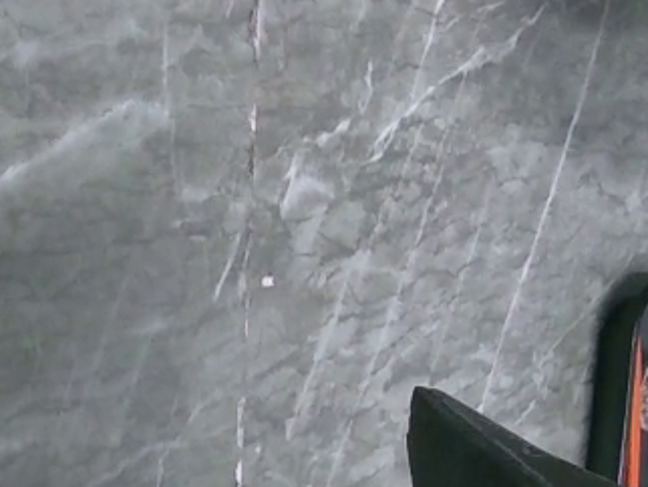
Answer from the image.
**Along the viewing direction, how far away is the spot at pixel 363,387?**
0.316 m.

**Camera distance of the spot at pixel 178,228?**
0.255 m.

**How much larger is the depth of the spot at pixel 453,246 than that of the spot at pixel 536,469?**
0.244 m.

**How far from the camera would you say the spot at pixel 9,262 is?**
0.217 m.

**Say the depth of the spot at pixel 419,294.**
0.335 m.

**I want to know how far the spot at pixel 419,294 is from the spot at pixel 9,262.**
0.175 m.

